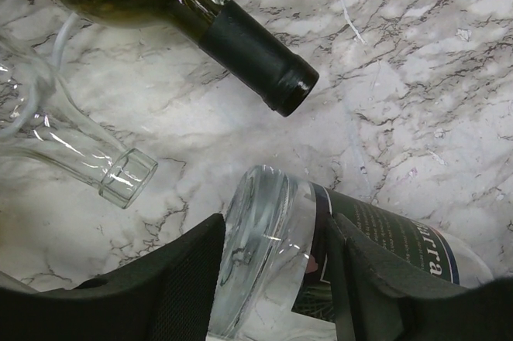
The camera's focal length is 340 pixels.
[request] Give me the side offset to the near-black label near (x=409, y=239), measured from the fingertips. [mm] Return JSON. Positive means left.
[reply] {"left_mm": -65}
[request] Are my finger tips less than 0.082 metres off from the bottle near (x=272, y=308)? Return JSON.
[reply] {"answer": true}
